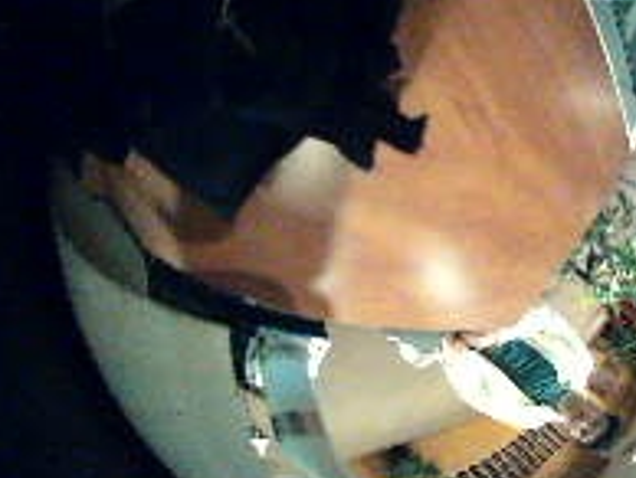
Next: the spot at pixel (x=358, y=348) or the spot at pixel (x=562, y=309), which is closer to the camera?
spot at pixel (x=358, y=348)

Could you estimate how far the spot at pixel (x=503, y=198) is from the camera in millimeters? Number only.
287

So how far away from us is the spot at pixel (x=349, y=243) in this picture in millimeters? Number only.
312

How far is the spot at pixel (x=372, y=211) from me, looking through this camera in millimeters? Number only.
288

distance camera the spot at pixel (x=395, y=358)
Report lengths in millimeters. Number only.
1966

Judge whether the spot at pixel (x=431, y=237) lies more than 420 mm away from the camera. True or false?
False.

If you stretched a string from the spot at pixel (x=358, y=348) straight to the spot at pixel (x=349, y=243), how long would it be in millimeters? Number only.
1688

